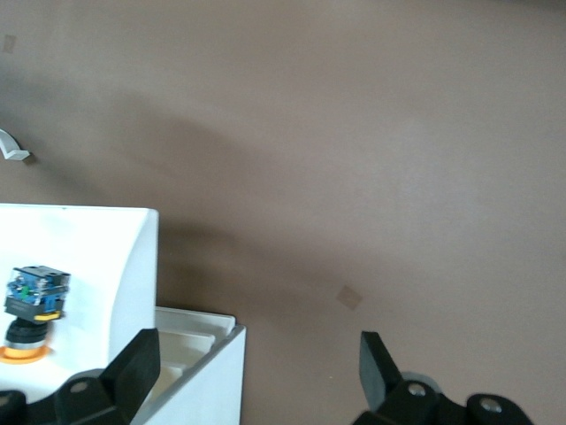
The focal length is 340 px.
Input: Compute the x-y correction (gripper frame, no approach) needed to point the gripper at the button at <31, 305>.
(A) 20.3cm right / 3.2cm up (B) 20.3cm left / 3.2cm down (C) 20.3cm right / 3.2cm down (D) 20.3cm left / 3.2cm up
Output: B
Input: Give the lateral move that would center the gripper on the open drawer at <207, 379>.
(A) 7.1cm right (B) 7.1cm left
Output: B
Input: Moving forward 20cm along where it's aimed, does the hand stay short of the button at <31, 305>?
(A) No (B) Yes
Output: A
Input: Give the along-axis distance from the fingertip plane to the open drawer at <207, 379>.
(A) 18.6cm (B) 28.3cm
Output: A
